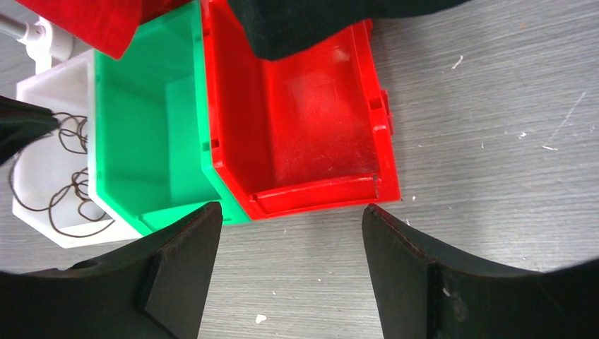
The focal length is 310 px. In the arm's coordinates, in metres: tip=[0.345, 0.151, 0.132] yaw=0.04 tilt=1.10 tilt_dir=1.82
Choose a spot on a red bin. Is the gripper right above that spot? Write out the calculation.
Red bin: at (311, 141)
Going straight down, the gripper lands at: (346, 217)
Error right in the image ≈ -0.027 m
Error up in the image ≈ 0.067 m
Image right, in the arm's axes = (cos(yaw), sin(yaw)) = (cos(0.04), sin(0.04)) = (0.999, 0.040)
Image up, in the arm's axes = (-sin(yaw), cos(yaw)) = (-0.040, 0.999)
Move = error right * image right + error up * image up = -0.027 * (0.999, 0.040) + 0.067 * (-0.040, 0.999) = (-0.030, 0.066) m
Goal = tip + move = (0.345, 0.151) + (-0.030, 0.066) = (0.315, 0.217) m
Length of the move = sqrt((-0.030)^2 + 0.066^2) = 0.072 m
Lined up (within 0.02 m)? 0.072 >= 0.02, so no
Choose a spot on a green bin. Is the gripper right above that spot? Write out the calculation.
Green bin: at (141, 127)
Going straight down, the gripper lands at: (346, 217)
Error right in the image ≈ -0.194 m
Error up in the image ≈ 0.092 m
Image right, in the arm's axes = (cos(yaw), sin(yaw)) = (cos(0.04), sin(0.04)) = (0.999, 0.040)
Image up, in the arm's axes = (-sin(yaw), cos(yaw)) = (-0.040, 0.999)
Move = error right * image right + error up * image up = -0.194 * (0.999, 0.040) + 0.092 * (-0.040, 0.999) = (-0.197, 0.084) m
Goal = tip + move = (0.345, 0.151) + (-0.197, 0.084) = (0.148, 0.235) m
Length of the move = sqrt((-0.197)^2 + 0.084^2) = 0.214 m
Lined up (within 0.02 m)? 0.214 >= 0.02, so no
